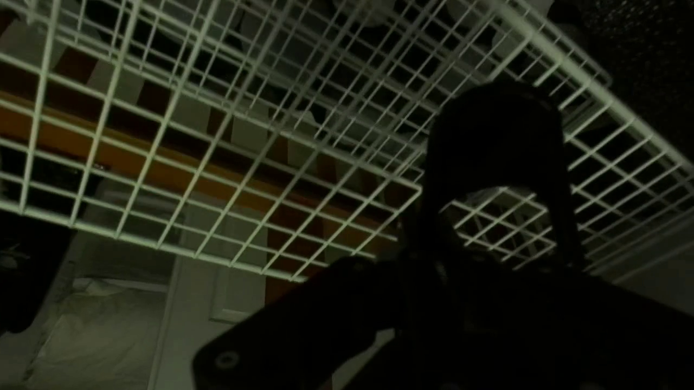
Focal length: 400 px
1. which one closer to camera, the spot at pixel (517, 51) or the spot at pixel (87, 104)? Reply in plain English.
Looking at the spot at pixel (517, 51) and the spot at pixel (87, 104), what sits nearer the lens is the spot at pixel (517, 51).
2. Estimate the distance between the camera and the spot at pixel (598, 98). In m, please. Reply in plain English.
In camera coordinates, the spot at pixel (598, 98) has a depth of 0.235 meters.
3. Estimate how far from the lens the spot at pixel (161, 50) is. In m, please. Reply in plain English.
The photo places the spot at pixel (161, 50) at a depth of 0.379 meters.
